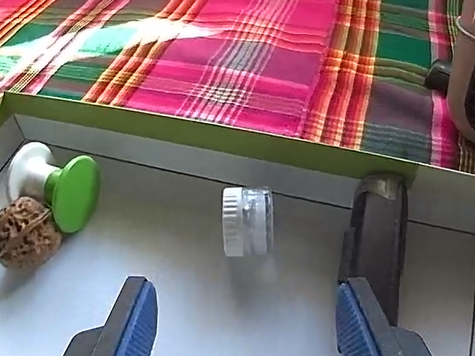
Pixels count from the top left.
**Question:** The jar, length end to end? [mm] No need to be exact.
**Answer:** 26 mm

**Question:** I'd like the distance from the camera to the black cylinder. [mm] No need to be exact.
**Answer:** 164 mm

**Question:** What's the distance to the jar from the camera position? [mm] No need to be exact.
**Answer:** 175 mm

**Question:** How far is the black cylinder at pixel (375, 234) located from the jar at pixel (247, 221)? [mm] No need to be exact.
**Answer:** 47 mm

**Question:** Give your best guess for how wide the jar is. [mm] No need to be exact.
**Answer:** 19 mm

